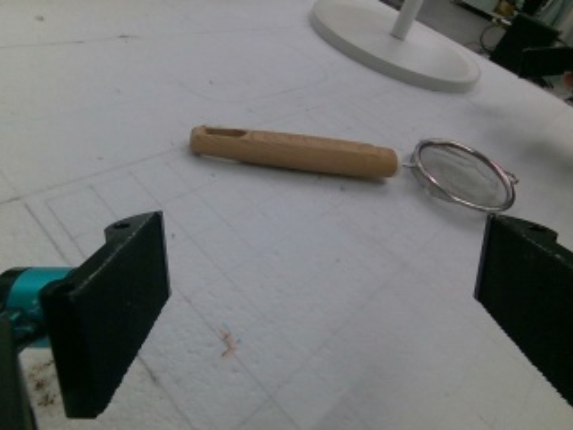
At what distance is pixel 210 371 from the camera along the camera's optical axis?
0.434ft

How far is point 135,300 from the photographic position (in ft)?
0.267

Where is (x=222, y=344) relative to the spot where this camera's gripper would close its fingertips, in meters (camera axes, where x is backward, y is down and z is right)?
(-0.027, 0.040, -0.032)

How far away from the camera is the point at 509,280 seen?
0.295ft

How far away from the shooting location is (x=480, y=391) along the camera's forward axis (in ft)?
0.518

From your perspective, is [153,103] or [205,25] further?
[205,25]

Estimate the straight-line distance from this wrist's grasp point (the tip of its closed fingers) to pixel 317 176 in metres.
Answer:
0.122

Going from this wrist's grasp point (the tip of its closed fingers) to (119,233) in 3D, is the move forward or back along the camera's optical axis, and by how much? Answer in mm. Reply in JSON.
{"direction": "back", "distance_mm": 29}

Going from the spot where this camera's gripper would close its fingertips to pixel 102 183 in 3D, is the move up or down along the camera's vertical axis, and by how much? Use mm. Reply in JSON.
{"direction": "up", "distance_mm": 22}

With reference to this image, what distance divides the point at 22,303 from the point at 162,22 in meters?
0.315

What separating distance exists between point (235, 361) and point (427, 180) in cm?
17.1

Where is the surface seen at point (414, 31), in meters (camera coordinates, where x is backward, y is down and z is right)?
(-0.496, -0.235, 0.164)

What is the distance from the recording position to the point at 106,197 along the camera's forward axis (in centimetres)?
17.3

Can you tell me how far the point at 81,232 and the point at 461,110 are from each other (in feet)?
1.161

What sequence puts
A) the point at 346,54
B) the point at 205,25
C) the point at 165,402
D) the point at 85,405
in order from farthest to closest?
1. the point at 346,54
2. the point at 205,25
3. the point at 165,402
4. the point at 85,405

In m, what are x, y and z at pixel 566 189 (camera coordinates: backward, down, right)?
(-0.321, -0.022, 0.233)

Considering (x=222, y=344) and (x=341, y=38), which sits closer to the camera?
(x=222, y=344)

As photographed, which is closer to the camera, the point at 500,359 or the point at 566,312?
the point at 566,312

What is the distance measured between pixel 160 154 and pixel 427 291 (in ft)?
0.501

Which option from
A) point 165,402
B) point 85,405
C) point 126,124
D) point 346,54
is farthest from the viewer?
point 346,54

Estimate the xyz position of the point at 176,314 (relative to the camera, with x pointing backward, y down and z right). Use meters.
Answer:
(-0.144, 0.037, -0.041)

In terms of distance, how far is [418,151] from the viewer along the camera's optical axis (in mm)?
268

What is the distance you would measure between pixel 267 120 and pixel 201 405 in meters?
0.185

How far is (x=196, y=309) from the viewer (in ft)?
0.484

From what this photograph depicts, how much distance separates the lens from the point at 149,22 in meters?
0.317

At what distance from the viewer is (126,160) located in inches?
7.65

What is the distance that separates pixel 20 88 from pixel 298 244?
0.570 feet
